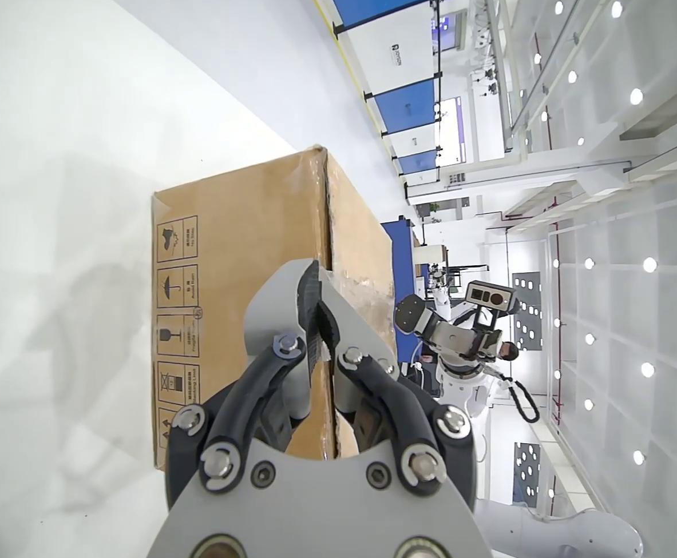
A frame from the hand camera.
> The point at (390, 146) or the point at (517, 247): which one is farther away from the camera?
point at (517, 247)
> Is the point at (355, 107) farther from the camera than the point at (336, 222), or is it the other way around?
point at (355, 107)
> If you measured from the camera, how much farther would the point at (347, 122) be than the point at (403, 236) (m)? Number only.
2.10
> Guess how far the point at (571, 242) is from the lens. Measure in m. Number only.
6.65
